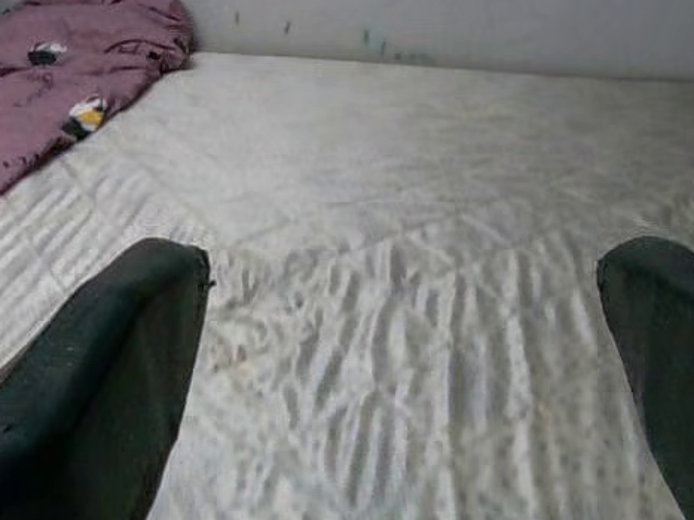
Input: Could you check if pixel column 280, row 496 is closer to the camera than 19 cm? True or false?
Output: False.
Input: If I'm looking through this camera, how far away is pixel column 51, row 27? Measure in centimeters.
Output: Roughly 122.8 cm.
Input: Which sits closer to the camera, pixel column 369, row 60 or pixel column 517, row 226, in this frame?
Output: Pixel column 517, row 226 is closer.
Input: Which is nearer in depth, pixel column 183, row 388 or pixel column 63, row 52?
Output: Pretty sure it's pixel column 183, row 388.
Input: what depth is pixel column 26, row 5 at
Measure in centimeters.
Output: It's 131.3 cm away.
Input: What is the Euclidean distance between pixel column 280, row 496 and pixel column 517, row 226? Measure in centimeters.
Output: Straight line: 46.4 cm.
